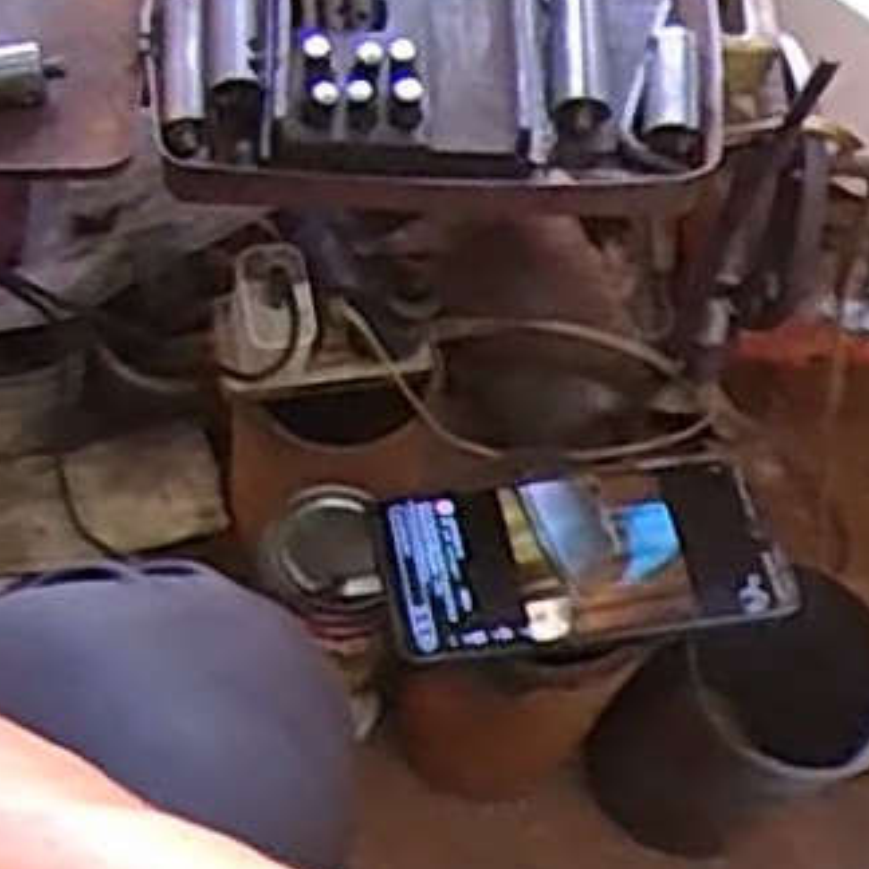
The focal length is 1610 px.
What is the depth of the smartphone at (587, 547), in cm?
68.5
